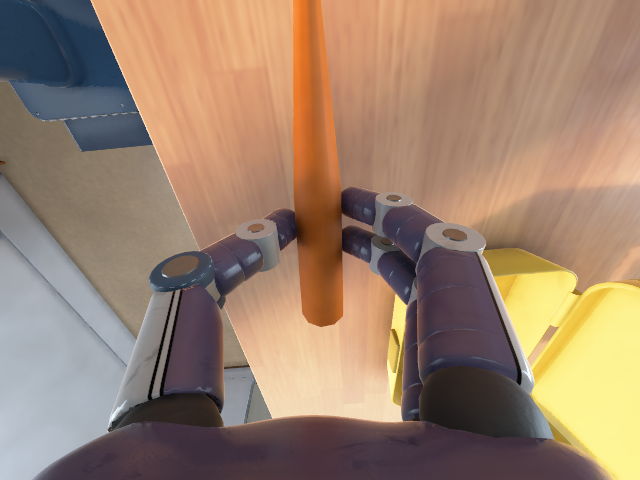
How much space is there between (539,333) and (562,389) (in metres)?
0.083

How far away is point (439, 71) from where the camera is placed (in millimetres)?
143

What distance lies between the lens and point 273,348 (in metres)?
0.286

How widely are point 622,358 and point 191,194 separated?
1.240 ft

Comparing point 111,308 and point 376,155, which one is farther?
point 111,308

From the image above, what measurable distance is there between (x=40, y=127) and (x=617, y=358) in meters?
1.672

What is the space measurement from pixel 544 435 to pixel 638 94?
0.251 metres

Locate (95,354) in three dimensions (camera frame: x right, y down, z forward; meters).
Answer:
(-1.341, 0.684, 1.371)

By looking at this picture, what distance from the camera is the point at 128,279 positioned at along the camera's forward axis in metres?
1.361

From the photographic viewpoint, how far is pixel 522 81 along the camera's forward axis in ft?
0.484

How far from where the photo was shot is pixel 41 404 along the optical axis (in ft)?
3.612

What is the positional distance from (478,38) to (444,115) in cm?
4.1

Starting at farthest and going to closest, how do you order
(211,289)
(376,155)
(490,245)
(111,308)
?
(111,308)
(490,245)
(376,155)
(211,289)

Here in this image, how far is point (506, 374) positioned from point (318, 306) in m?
0.101

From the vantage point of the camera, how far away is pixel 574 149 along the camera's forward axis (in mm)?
171

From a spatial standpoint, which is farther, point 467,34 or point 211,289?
point 467,34

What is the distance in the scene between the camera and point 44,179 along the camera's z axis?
3.424 ft

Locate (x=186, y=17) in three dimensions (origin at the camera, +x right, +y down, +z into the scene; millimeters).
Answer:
(-74, -123, 127)

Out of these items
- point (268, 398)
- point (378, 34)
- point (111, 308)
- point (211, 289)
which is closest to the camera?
point (211, 289)

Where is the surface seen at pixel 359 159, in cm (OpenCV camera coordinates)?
(2.9, -6.0, 17.0)

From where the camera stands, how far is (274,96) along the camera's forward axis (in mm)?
147

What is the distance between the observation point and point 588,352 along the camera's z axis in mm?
213

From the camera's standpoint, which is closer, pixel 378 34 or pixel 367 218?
pixel 367 218
